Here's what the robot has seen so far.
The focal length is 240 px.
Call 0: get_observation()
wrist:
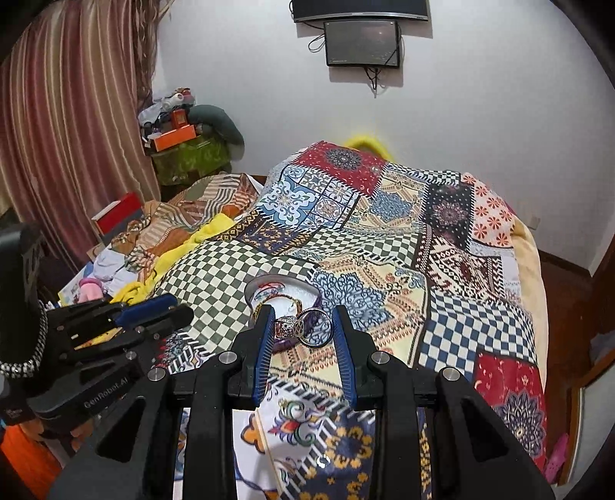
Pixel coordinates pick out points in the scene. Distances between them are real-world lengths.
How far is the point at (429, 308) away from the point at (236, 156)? Approx. 1802 mm.
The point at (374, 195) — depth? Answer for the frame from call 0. Approx. 601 mm.
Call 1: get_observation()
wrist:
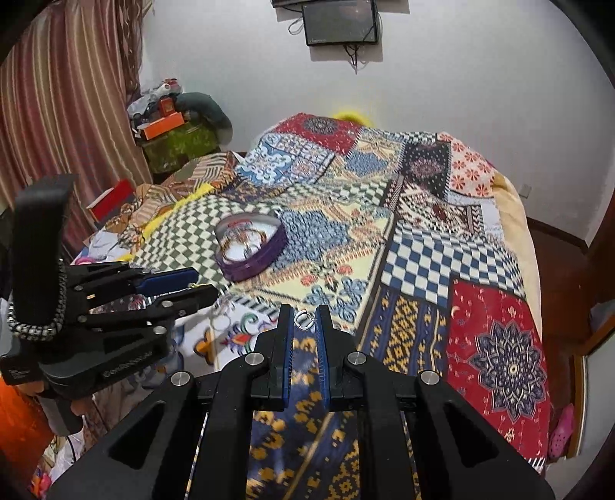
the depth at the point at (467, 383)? Approx. 147 mm.
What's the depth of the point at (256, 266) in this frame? Approx. 294 mm.
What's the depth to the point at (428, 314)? Approx. 213 mm.
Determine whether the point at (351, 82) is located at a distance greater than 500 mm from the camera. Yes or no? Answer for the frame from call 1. Yes.
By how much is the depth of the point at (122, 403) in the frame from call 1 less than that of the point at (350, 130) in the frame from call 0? 1129 mm.
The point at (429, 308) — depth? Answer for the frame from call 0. Approx. 265 mm.
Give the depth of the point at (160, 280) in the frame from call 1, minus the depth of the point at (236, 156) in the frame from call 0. -1552 mm.
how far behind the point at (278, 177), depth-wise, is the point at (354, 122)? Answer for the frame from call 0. Approx. 594 mm.
